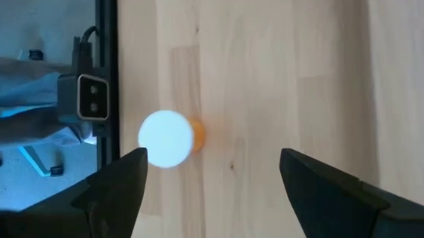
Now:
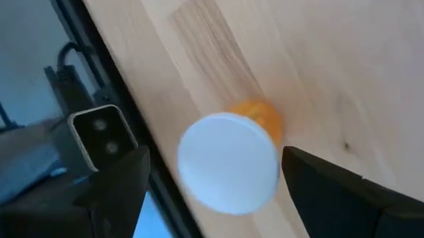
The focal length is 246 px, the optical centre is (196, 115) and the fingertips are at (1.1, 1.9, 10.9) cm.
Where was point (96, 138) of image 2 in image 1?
[87, 97]
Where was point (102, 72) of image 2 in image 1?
[107, 57]
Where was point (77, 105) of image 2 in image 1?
[84, 70]
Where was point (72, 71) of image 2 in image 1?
[90, 47]
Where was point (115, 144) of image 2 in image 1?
[96, 106]
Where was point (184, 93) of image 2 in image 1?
[155, 95]
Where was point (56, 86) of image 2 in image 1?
[76, 51]
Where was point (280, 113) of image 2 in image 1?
[205, 132]
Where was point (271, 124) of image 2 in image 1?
[198, 136]
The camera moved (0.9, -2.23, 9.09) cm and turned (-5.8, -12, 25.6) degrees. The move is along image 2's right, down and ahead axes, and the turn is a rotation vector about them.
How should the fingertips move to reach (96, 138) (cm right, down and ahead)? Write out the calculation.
In image 1: (87, 97)
Lens distortion: small
With the camera's turn undone = (87, 97) rotated by (5.8, 12, -25.6) degrees = (140, 110)
Parallax in x = 140 − 96 = 44 px
Pixels from centre = 140 − 196 = -56 px
Depth = (focal length × move right − pixels from centre × move ahead) / parallax = (246 × 0.9 − (-56) × 9.09) / 44 = (221.4 − (-509.04)) / 44 = 730.44 / 44 = 16.6 cm
Right of the camera = (x − centre x) × depth / focal length = (96 − 196) × 16.6 / 246 = -6.7 cm
Down from the camera = (y − centre y) × depth / focal length = (138 − 115) × 16.6 / 246 = 1.6 cm
Offset = (right, down, depth) − fingertips = (-6.7, 1.6, 16.6) − (1.1, 1.9, 10.9) = (-7.8, -0.3, 5.7) cm
If I closed now, would that point be between the fingertips? no
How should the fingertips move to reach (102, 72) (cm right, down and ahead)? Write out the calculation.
In image 1: (107, 57)
Lens distortion: small
With the camera's turn undone = (107, 57) rotated by (5.8, 12, -25.6) degrees = (139, 67)
Parallax in x = 139 − 102 = 37 px
Pixels from centre = 139 − 196 = -57 px
Depth = (focal length × move right − pixels from centre × move ahead) / parallax = (246 × 0.9 − (-57) × 9.09) / 37 = (221.4 − (-518.13)) / 37 = 739.53 / 37 = 20.0 cm
Right of the camera = (x − centre x) × depth / focal length = (102 − 196) × 20.0 / 246 = -7.6 cm
Down from the camera = (y − centre y) × depth / focal length = (72 − 115) × 20.0 / 246 = -3.5 cm
Offset = (right, down, depth) − fingertips = (-7.6, -3.5, 20.0) − (1.1, 1.9, 10.9) = (-8.7, -5.4, 9.1) cm
If I closed now, would that point be between the fingertips? no
